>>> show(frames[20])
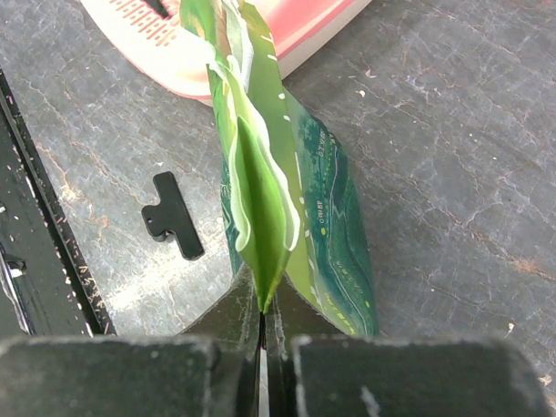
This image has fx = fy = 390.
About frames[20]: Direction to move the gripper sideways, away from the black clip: right.
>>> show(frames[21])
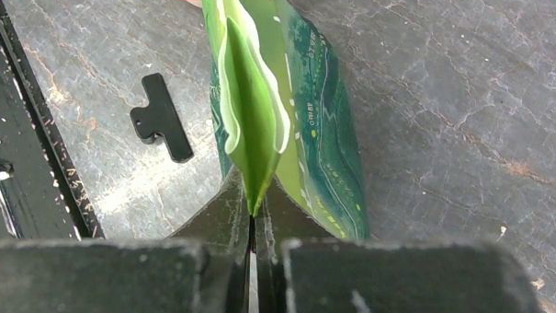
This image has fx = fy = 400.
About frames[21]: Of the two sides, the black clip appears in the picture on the left.
